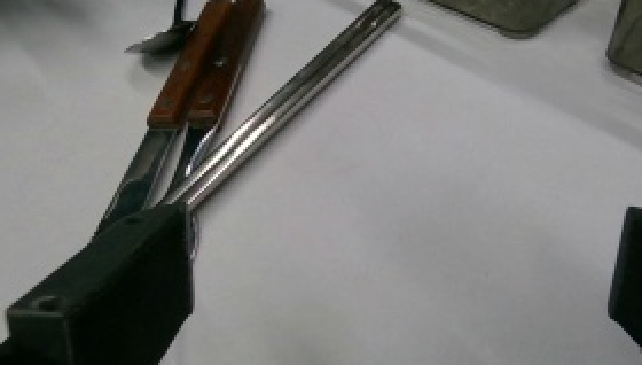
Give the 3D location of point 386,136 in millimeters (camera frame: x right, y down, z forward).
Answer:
(26, -18, 194)

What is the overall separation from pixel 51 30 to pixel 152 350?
11.58 inches

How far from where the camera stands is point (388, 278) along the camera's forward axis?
0.15 m

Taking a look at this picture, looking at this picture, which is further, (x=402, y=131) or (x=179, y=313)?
(x=402, y=131)

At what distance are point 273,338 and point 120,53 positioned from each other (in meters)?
0.20

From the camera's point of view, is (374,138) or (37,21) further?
(37,21)

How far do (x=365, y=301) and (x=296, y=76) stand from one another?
0.11 metres

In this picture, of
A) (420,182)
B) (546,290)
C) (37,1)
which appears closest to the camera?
(546,290)

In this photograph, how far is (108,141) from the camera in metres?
0.23

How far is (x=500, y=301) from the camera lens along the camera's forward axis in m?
0.14

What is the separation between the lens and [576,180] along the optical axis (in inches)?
6.40

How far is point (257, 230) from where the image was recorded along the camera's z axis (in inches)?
6.87

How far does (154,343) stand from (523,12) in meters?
0.20

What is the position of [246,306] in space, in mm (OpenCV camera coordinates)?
(-23, 38, 155)

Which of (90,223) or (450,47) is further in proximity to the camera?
(450,47)

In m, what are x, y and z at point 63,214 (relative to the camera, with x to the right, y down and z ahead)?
(-0.100, 0.012, 0.199)

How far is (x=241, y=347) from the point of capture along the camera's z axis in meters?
0.15

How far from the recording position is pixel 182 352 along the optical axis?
148mm

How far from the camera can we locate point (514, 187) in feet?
0.54

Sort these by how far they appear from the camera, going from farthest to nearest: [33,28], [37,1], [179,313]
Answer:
[37,1]
[33,28]
[179,313]

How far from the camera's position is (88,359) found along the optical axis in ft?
0.20

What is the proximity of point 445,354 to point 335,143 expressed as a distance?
0.306ft
